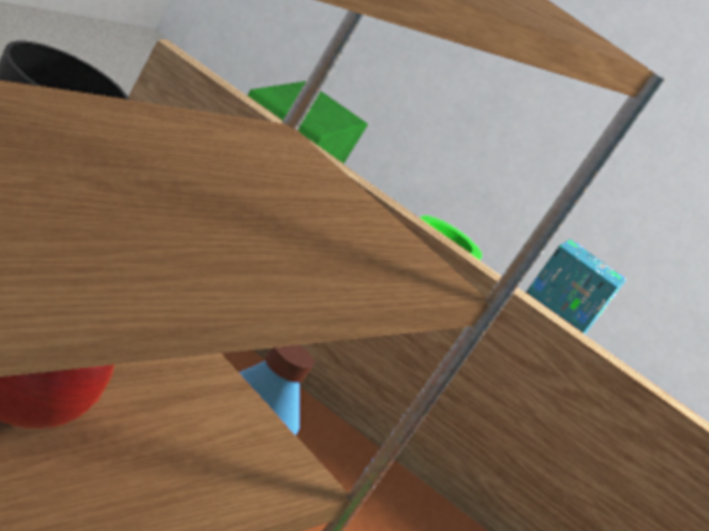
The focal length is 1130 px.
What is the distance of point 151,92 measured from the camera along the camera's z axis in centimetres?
106.8

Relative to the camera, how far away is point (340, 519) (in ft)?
2.122

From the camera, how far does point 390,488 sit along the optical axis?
3.278 ft

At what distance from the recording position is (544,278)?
152.4 centimetres

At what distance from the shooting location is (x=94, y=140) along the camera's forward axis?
49.5 cm

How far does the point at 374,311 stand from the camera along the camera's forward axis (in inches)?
19.88

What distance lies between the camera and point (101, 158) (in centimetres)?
48.3
